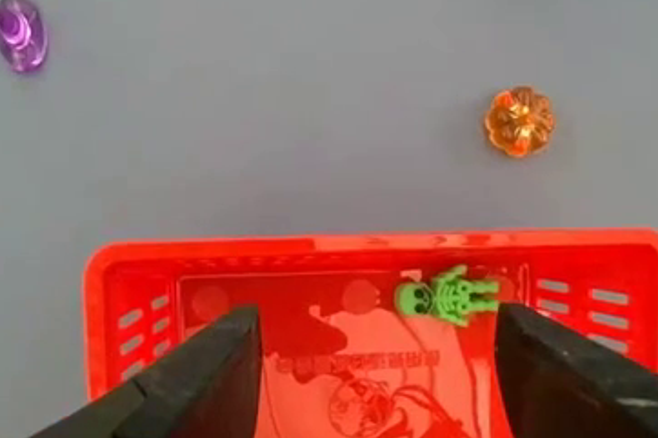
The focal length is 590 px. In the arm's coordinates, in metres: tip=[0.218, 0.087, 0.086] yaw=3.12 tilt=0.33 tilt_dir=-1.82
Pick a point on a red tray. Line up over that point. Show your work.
Red tray: pixel (377, 369)
Spot straight below the gripper: (339, 277)
Offset right in the image: about 0.014 m
Offset up in the image: about -0.033 m
Image right, in the arm's axes = (cos(yaw), sin(yaw)) = (cos(3.12), sin(3.12)) = (-1.000, 0.022)
Image up, in the arm's axes = (-sin(yaw), cos(yaw)) = (-0.022, -1.000)
Move = offset right * image right + offset up * image up = 0.014 * (-1.000, 0.022) + (-0.033) * (-0.022, -1.000) = (-0.013, 0.033) m
Goal = tip + move = (0.218, 0.087) + (-0.013, 0.033) = (0.205, 0.120) m
Distance to move = sqrt((-0.013)^2 + 0.033^2) = 0.035 m
Lined up before the move (within 0.02 m)? 0.035 >= 0.02, so no
